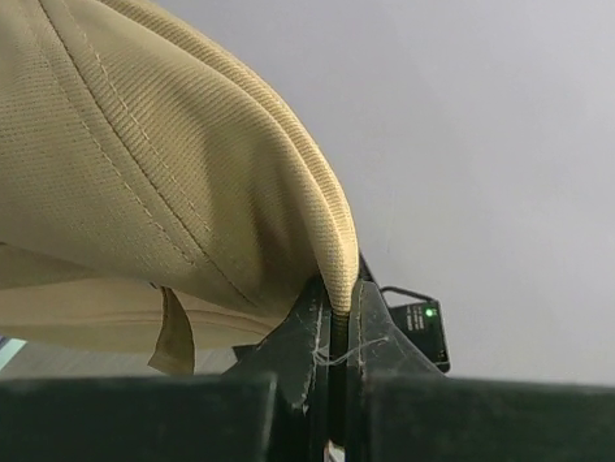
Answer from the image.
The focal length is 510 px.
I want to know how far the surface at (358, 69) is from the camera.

75.2 centimetres

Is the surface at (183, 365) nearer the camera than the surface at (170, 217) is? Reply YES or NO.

NO

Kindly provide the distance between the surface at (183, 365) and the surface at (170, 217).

6.6 centimetres

